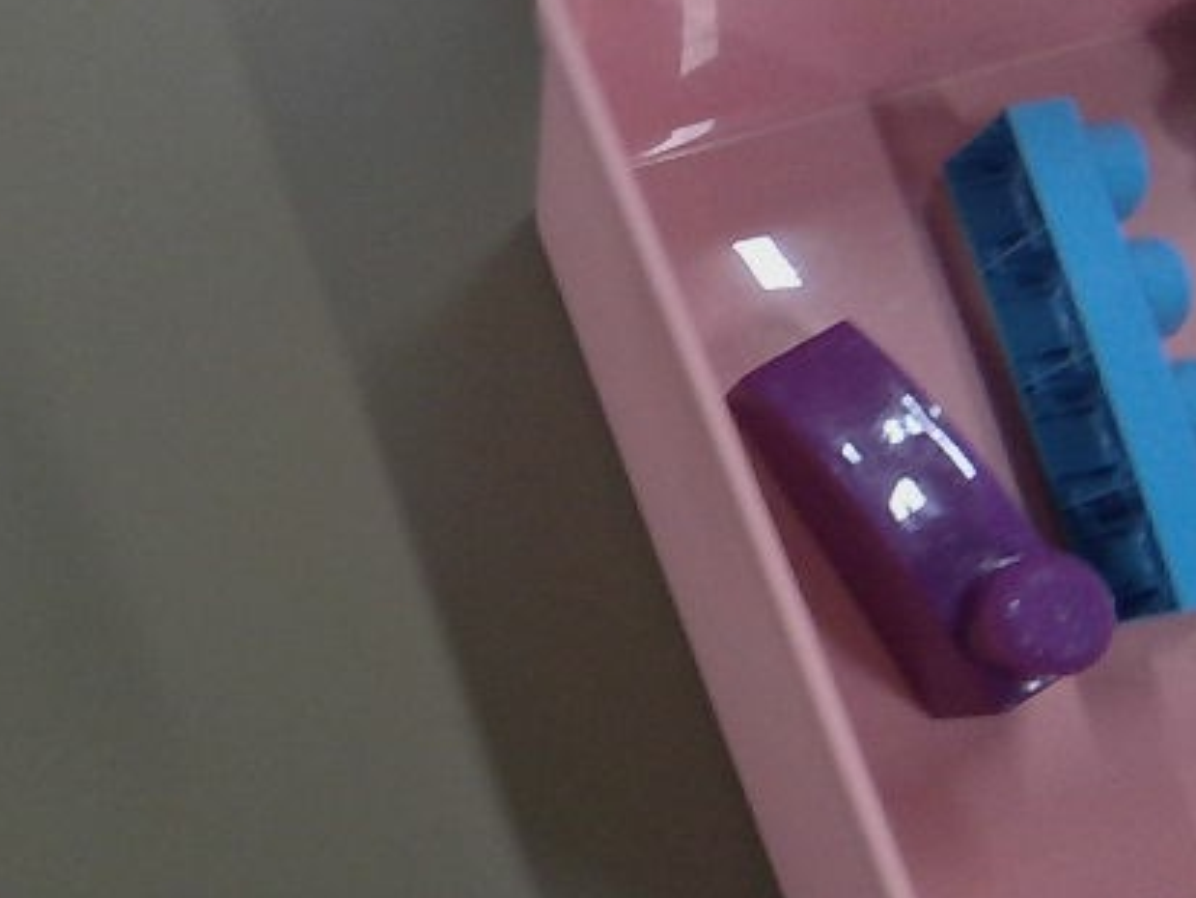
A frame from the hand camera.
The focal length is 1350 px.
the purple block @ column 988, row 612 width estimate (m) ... 0.040
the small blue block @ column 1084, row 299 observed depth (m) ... 0.316
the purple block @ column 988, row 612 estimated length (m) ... 0.094
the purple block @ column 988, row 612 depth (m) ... 0.282
